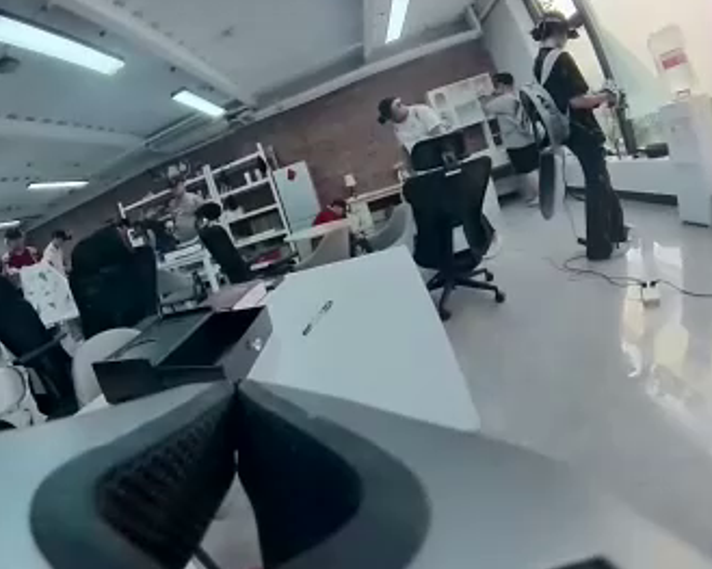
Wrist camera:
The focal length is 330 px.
- The black box near (x=182, y=342) nearer to the lens than the point at (x=518, y=230)? Answer yes or no.
- yes
- Checking: how far is the point at (x=5, y=100) from my camera right now, in metres?
- The camera sees the point at (x=5, y=100) at a depth of 1.54 m.
- Based on this photo, what's the distance between the point at (x=518, y=230) and the black box near (x=182, y=342), in metres?
- Straight-line distance, the point at (x=518, y=230) to the black box near (x=182, y=342): 3.61 m.
- Depth comparison between the point at (x=14, y=193) and the point at (x=46, y=94): which is farther?
- Comparing how far the point at (x=14, y=193) and the point at (x=46, y=94) are from the camera, the farther is the point at (x=14, y=193).
- I'd like the distance from the camera to the point at (x=386, y=74). Use metres.
- Measured from the camera, the point at (x=386, y=74) is 4.44 m away.
- How far would I have to move to get from the point at (x=5, y=100) to the point at (x=386, y=74) in a straight line, in metres?
- The distance of the point at (x=5, y=100) from the point at (x=386, y=74) is about 4.97 m.
